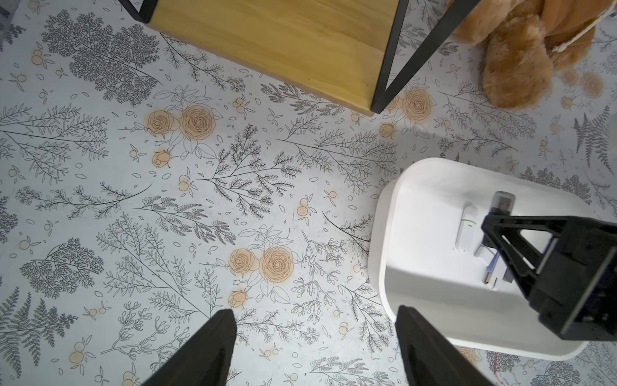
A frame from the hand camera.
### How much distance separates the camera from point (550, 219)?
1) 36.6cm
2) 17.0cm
2) 17.0cm

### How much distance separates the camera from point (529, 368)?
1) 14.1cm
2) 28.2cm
2) 28.2cm

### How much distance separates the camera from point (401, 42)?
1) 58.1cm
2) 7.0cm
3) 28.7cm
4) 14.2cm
3) 28.7cm

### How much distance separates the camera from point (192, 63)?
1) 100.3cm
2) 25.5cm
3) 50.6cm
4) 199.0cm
2) 25.5cm

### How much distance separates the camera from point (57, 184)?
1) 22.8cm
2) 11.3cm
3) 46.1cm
1) 22.8cm

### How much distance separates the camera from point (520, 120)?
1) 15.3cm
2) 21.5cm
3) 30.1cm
3) 30.1cm

